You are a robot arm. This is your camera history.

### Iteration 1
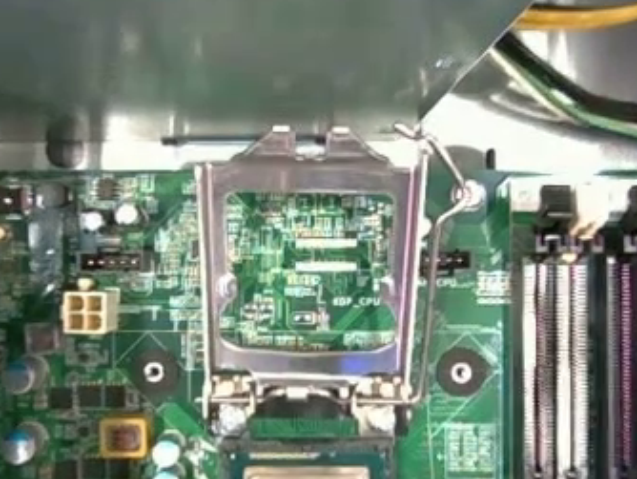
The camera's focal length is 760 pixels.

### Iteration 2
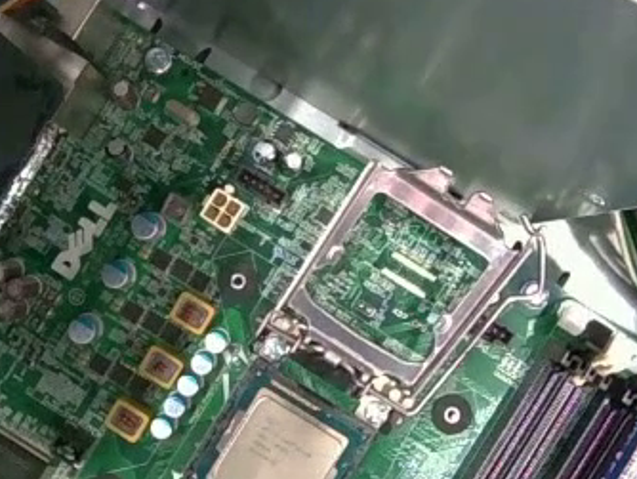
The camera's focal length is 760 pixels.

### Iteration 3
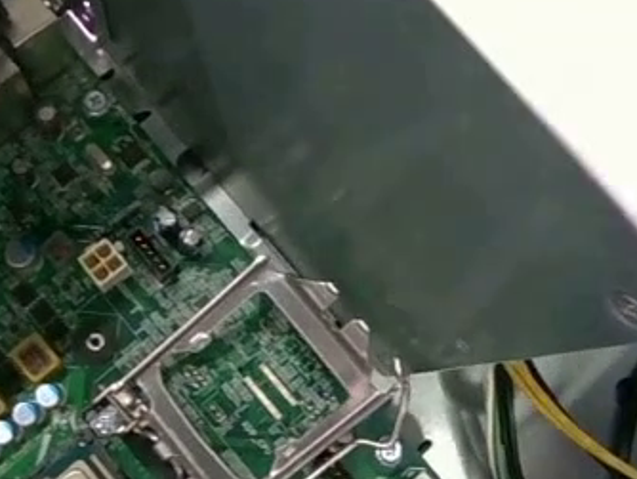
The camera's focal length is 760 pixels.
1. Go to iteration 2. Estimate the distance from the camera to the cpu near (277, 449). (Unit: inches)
approx. 8.6 in

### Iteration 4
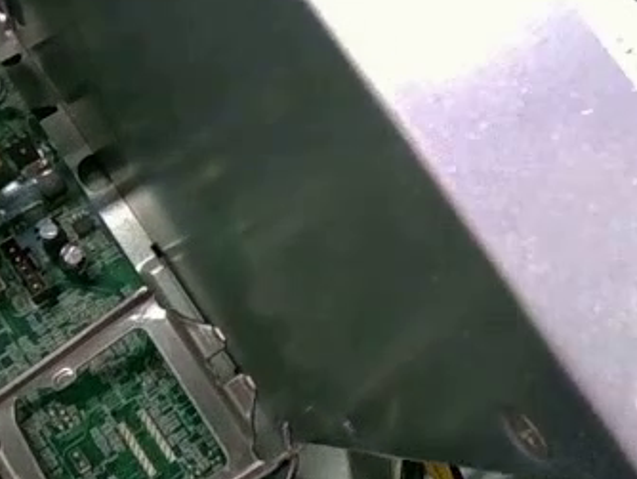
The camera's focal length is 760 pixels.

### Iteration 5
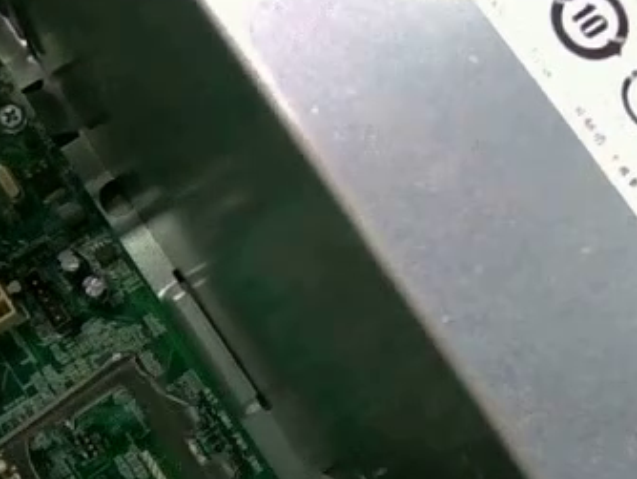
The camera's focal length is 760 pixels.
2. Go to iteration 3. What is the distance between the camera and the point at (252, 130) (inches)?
approx. 6.7 in
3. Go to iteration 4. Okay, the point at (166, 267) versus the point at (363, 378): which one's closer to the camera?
the point at (363, 378)
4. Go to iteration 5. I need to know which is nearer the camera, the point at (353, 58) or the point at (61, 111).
the point at (353, 58)
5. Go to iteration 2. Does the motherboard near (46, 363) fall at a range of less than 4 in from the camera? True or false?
false
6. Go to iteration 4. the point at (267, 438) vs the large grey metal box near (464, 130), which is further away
the point at (267, 438)
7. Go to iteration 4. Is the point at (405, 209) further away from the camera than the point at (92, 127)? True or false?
false
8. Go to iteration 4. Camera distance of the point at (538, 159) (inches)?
approx. 2.3 in
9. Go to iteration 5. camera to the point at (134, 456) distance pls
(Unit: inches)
approx. 7.2 in
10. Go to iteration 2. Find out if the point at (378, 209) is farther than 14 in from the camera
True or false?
false
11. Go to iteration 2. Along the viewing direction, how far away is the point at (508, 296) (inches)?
approx. 8.9 in
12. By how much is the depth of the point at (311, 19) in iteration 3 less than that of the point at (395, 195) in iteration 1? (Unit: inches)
1.9 in
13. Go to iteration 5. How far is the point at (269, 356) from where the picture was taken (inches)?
approx. 5.6 in
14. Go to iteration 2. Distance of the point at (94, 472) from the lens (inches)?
approx. 8.7 in
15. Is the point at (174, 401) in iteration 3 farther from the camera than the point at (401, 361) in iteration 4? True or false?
true
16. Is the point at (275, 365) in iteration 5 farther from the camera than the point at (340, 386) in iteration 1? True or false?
false
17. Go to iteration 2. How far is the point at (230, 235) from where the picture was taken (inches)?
approx. 8.9 in
